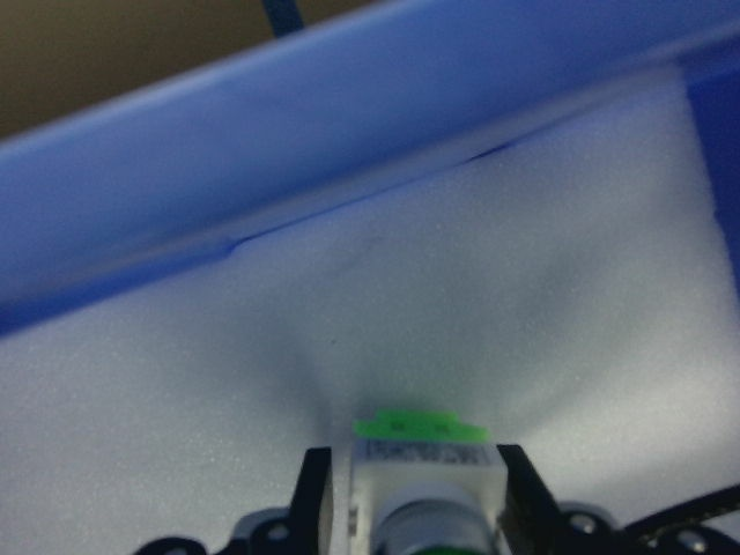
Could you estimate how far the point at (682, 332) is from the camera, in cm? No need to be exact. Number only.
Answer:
19
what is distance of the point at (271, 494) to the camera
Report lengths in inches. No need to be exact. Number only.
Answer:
8
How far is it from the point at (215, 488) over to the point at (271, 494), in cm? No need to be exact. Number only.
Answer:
2
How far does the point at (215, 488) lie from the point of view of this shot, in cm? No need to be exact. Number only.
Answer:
19
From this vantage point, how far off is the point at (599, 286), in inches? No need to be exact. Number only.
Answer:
7
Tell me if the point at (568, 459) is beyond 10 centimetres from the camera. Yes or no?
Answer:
yes
